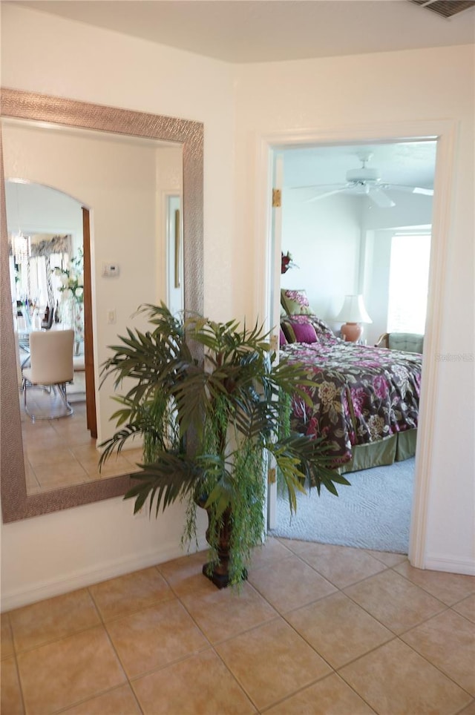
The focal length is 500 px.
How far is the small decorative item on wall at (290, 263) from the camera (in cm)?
537.1
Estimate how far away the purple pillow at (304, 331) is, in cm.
494.5
